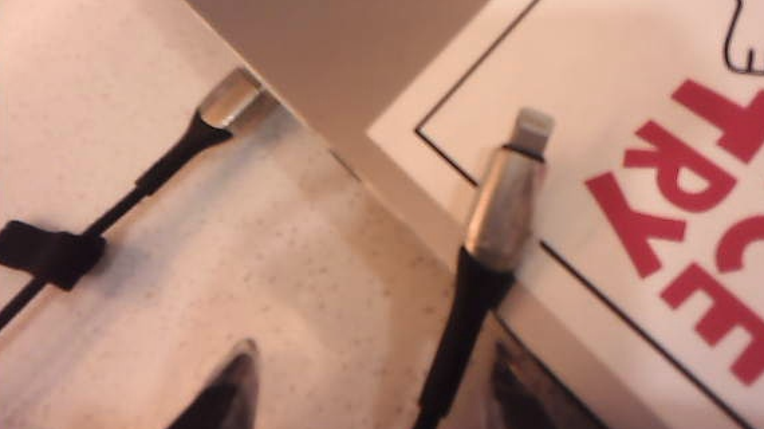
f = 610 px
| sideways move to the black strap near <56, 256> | Left 9 centimeters. |
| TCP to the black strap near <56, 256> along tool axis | 5 centimeters. |
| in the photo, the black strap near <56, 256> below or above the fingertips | Above. |
